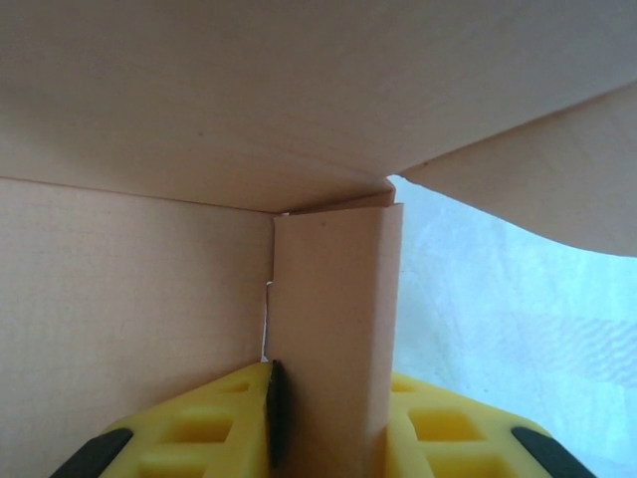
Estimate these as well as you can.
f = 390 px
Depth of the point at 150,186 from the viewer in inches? approximately 3.0 inches
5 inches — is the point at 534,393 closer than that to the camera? no
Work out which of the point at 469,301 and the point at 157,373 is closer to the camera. the point at 157,373
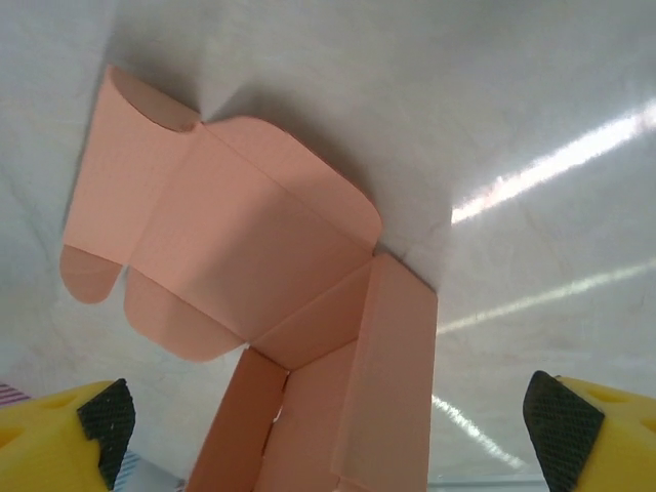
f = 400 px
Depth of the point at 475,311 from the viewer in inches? approximately 8.2 inches
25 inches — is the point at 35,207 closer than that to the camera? yes
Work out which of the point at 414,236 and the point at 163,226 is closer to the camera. the point at 414,236
